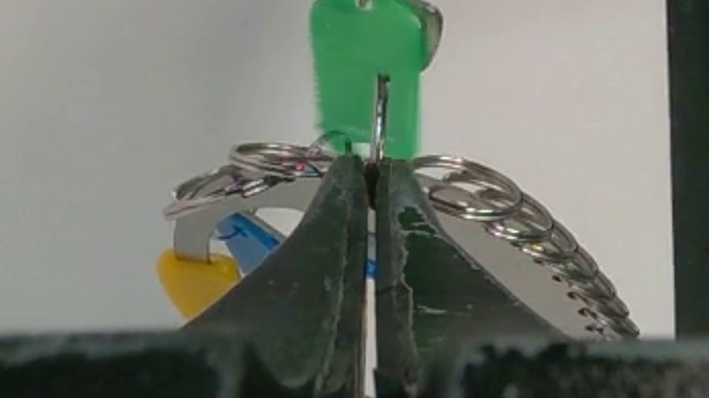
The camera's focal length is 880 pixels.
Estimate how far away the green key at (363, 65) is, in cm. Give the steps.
Physical span: about 2.2 cm
Edge pixels: (312, 56), (419, 76)
Span in pixels = sqrt((419 - 312)^2 + (76 - 56)^2) = 109 px
Distance from the camera = focal length * physical span / span in pixels = 880 * 2.2 / 109 = 17.8 cm
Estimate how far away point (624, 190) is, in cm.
35.8
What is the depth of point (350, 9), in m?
0.162
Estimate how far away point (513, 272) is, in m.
0.167
